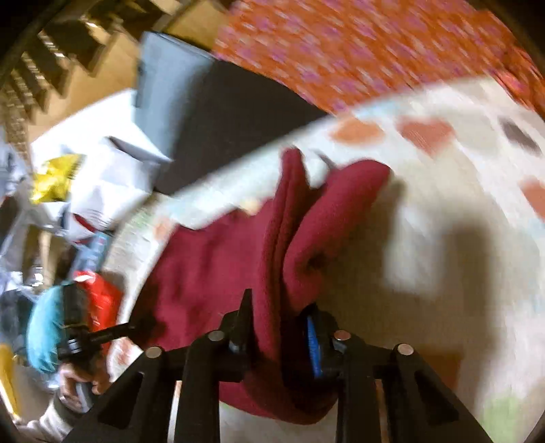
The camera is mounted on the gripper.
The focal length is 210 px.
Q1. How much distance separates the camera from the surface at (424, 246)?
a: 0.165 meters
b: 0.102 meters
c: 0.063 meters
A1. a: 0.165 meters

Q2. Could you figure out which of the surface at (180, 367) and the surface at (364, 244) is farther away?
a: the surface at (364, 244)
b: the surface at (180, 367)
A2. a: the surface at (364, 244)

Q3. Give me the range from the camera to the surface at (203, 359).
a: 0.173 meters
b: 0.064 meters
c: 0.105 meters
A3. b: 0.064 meters

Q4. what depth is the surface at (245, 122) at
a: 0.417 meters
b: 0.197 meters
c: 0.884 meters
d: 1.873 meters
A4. a: 0.417 meters

